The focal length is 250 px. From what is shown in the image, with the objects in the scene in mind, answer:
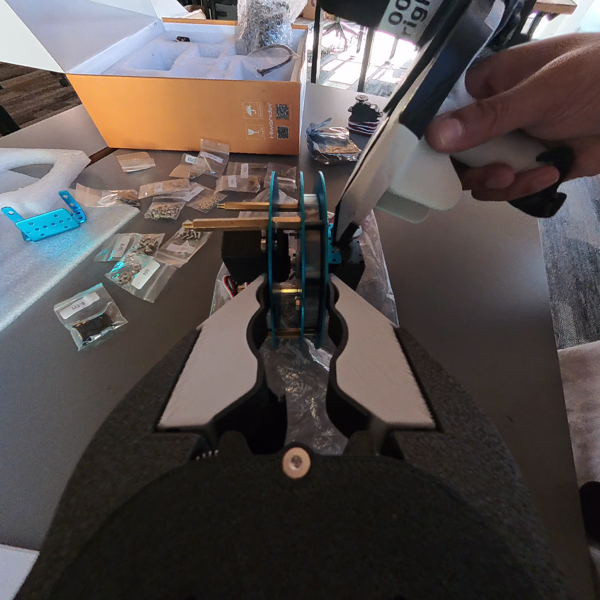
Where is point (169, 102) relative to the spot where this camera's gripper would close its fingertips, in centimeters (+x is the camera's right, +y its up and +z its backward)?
(-16.8, 24.0, -17.3)

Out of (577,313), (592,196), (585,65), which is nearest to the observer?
(585,65)

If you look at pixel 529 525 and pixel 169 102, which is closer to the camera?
pixel 529 525

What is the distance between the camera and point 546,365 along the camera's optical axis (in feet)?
0.69

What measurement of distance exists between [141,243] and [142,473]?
27.0 cm

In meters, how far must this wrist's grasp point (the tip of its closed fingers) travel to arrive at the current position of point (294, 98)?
0.29

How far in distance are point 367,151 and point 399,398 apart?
15.9 centimetres

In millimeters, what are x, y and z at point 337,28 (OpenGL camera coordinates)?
(500, 3662, -3397)

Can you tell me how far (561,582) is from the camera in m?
0.04

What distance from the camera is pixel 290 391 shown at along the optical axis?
19.0cm

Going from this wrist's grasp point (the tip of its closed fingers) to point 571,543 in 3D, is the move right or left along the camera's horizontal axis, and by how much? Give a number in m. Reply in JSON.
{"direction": "right", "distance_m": 0.161}

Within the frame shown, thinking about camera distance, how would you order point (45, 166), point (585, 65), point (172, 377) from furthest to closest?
point (45, 166) > point (585, 65) > point (172, 377)

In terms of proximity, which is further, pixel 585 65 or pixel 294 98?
pixel 294 98

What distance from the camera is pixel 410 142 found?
0.413 feet

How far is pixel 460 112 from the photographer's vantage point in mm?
131

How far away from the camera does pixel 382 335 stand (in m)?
0.09

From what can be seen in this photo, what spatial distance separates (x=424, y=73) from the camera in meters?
0.12

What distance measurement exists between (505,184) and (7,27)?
51.8 cm

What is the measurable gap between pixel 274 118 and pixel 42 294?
0.33m

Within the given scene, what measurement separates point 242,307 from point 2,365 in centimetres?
23.0

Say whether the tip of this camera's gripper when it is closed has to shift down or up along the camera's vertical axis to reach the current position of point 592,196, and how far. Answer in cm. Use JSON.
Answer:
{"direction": "up", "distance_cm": 68.0}

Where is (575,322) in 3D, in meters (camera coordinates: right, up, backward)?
(1.229, -0.101, -1.122)

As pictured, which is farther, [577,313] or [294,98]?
[577,313]

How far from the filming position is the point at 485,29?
11.3 centimetres

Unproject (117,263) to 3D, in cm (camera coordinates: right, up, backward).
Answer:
(-17.9, 3.6, -24.8)

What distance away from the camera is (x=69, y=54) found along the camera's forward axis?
0.34 m

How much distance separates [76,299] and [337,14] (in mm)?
300
